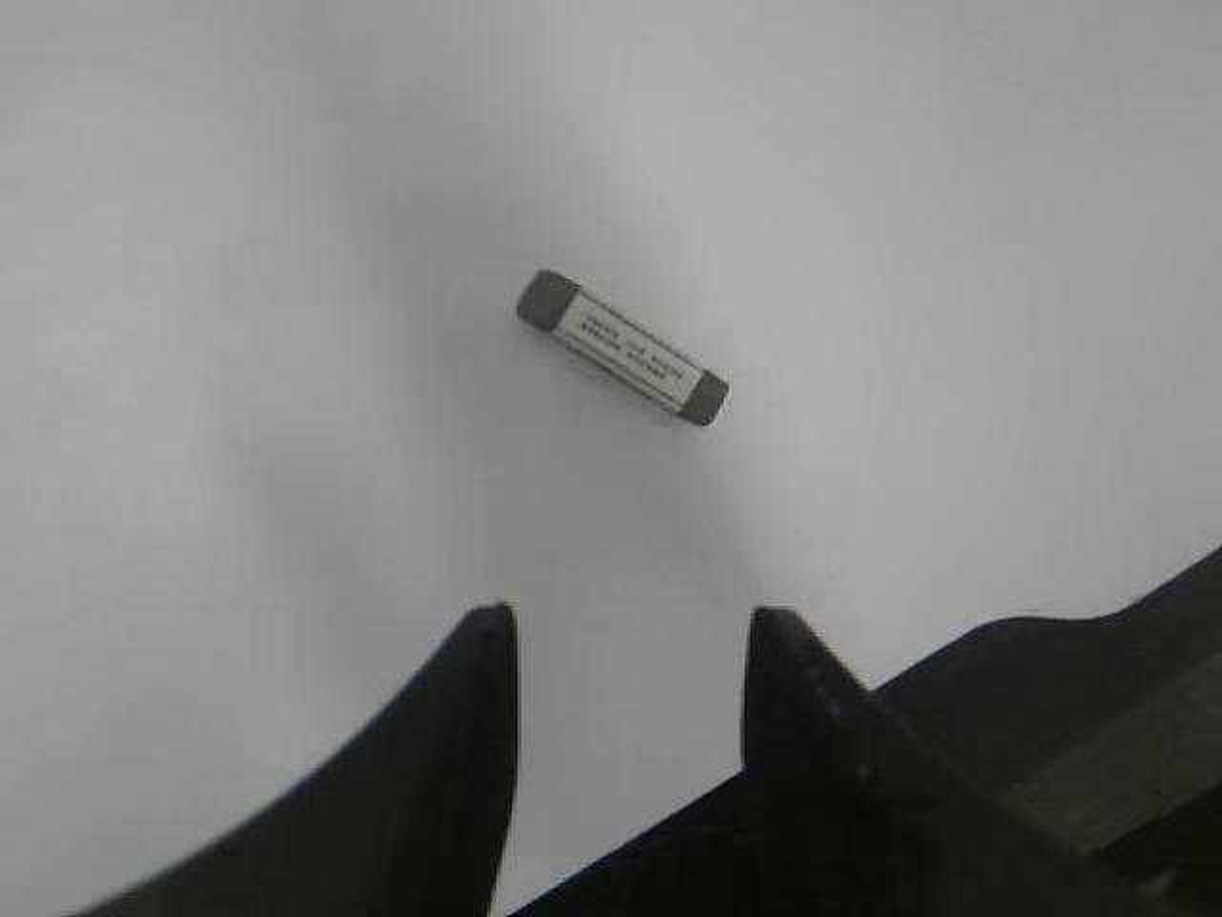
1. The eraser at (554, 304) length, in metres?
about 0.066 m
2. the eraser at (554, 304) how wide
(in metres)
about 0.016 m
